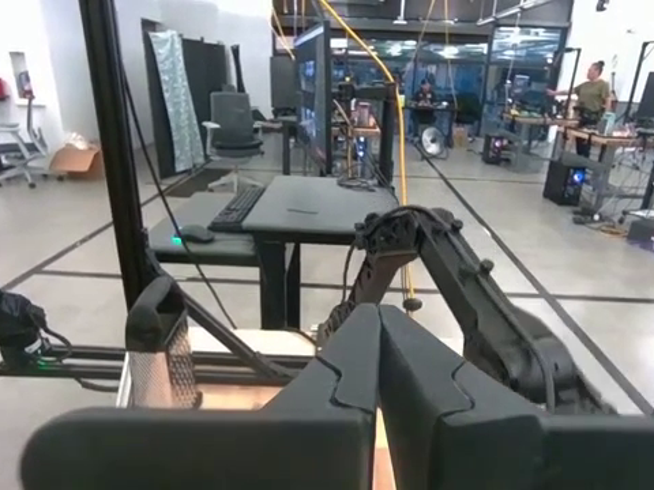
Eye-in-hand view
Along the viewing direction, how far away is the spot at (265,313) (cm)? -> around 133.7 centimeters
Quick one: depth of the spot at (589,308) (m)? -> around 2.910 meters
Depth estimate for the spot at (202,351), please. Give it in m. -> around 0.875 meters
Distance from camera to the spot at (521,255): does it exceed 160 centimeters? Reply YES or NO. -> YES
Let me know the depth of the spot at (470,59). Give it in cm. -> around 662.8 centimeters
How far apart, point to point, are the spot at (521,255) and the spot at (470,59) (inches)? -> around 162.2 inches
